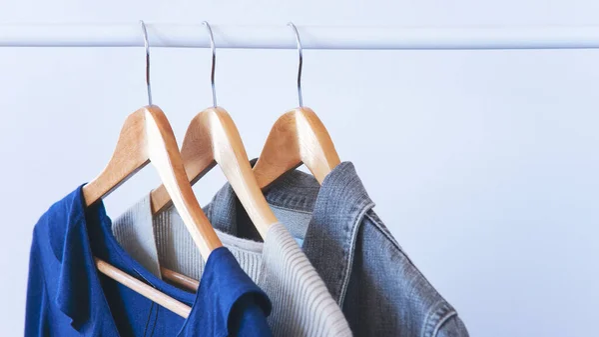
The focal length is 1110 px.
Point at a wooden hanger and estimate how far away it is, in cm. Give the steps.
Location: (173, 175)
Edge pixels: (141, 21), (173, 311)
Apparent size = √((173 - 141)² + (311 - 21)²) = 292 px
Physical size ≈ 24.3 cm
Depth = focal length · physical size / apparent size = 1110 · 24.3 / 292 = 92.4 cm
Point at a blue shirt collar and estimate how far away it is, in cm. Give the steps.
Location: (106, 246)
Edge pixels: (50, 240), (270, 312)
Apparent size = √((270 - 50)² + (312 - 240)²) = 231 px
Physical size ≈ 20.0 cm
Depth = focal length · physical size / apparent size = 1110 · 20.0 / 231 = 96.1 cm
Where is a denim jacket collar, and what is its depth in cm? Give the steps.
Location: (323, 224)
Edge pixels: (214, 198), (357, 228)
Apparent size = √((357 - 214)² + (228 - 198)²) = 146 px
Physical size ≈ 12.0 cm
Depth = focal length · physical size / apparent size = 1110 · 12.0 / 146 = 91.2 cm
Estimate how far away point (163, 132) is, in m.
0.915
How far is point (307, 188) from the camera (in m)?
1.020
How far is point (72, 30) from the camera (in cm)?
89.7
